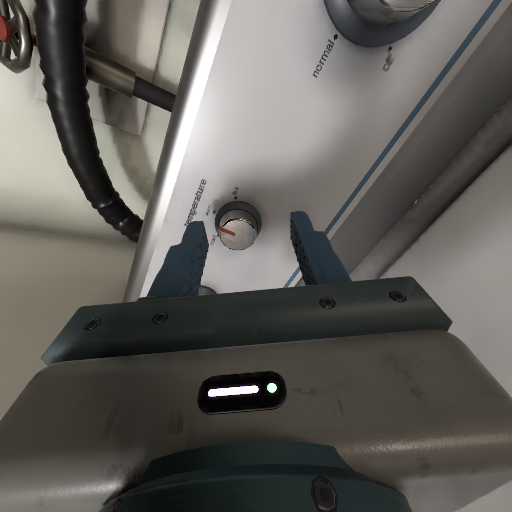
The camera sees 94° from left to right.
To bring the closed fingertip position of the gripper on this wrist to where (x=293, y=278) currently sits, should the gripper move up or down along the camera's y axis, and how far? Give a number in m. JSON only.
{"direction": "down", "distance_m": 0.040}

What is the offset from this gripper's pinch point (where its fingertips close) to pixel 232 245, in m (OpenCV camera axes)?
(-0.013, 0.010, 0.021)

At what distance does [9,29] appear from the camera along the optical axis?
17.6cm

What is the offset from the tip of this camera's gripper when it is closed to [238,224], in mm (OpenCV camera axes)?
(-7, -5, 11)

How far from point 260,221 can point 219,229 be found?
3.6 centimetres

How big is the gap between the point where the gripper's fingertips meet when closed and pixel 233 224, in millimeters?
17

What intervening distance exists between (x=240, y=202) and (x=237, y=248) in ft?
0.116

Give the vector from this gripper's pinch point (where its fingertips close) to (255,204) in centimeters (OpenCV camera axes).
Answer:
(0.5, -2.3, 2.7)

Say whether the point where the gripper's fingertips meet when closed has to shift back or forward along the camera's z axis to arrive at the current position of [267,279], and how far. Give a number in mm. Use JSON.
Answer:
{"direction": "forward", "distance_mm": 71}

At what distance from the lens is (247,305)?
7.3 centimetres

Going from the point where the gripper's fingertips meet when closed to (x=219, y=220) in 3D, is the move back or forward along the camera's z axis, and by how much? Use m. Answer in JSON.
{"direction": "forward", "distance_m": 0.024}

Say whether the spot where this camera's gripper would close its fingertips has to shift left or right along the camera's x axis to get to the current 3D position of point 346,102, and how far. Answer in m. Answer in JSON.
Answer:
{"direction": "right", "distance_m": 0.063}

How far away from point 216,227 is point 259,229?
0.035m

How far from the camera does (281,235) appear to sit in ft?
0.677

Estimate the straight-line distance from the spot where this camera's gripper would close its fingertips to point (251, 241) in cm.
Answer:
2.1

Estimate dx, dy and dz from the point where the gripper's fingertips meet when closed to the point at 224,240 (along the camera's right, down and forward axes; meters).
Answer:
(-0.019, 0.006, 0.019)

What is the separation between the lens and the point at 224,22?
13.1 centimetres

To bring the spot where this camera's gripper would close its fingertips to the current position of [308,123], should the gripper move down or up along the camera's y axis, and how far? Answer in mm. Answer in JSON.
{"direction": "up", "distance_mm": 70}

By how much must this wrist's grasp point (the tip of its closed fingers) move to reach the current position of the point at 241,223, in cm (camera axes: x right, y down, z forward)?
(-0.5, -0.5, 1.1)

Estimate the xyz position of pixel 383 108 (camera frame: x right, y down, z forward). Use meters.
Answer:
(0.083, -0.096, 0.156)
